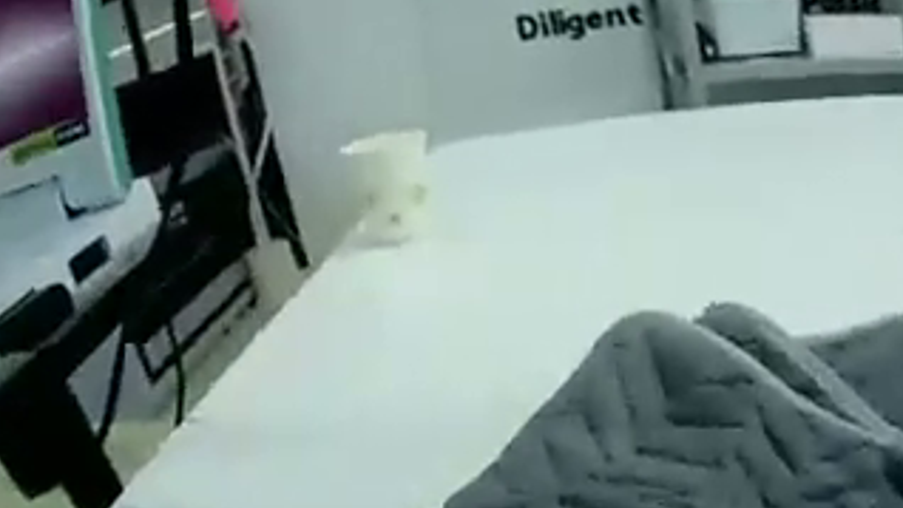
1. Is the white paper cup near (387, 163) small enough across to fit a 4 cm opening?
no
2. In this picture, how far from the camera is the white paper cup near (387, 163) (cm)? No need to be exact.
approx. 47 cm
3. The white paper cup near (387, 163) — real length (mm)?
approx. 88 mm
